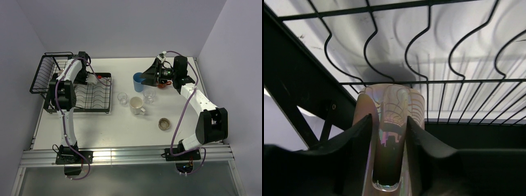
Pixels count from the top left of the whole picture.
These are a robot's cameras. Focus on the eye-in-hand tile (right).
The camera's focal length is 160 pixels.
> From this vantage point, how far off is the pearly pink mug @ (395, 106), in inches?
The pearly pink mug @ (395, 106) sits about 5.1 in away.
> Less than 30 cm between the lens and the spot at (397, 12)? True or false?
True
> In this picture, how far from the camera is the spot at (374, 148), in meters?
The depth is 0.131 m.
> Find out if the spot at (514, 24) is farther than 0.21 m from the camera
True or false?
False
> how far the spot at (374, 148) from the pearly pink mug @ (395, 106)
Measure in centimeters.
~3.9 cm
